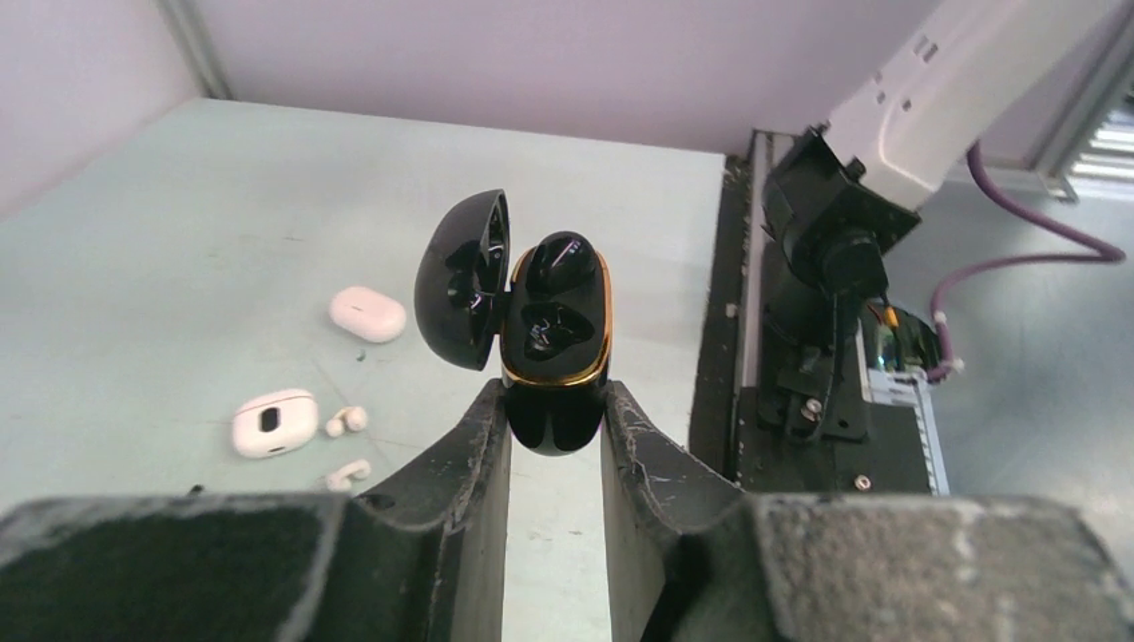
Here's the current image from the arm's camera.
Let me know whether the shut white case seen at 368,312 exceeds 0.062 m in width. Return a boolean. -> false
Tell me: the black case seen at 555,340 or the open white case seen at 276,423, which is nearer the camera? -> the black case
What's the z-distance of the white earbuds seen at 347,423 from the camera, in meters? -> 0.396 m
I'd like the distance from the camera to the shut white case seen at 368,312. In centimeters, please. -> 44.4 cm
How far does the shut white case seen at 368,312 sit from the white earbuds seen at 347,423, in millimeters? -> 91 mm
